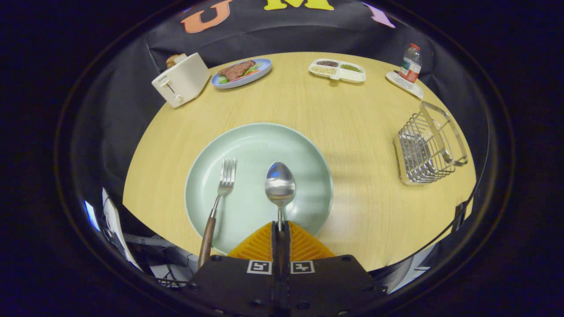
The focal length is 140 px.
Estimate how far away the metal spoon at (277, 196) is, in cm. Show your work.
True size ≈ 3.2 cm
Endpoints: (267, 196), (293, 196)
Size in the image = 293 - 267 = 26 px
Distance from the camera = focal length * true size / size in the image = 140 * 3.2 / 26 = 17.2 cm
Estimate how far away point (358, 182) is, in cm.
17.8
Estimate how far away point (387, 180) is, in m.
0.171
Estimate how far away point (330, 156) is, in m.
0.202
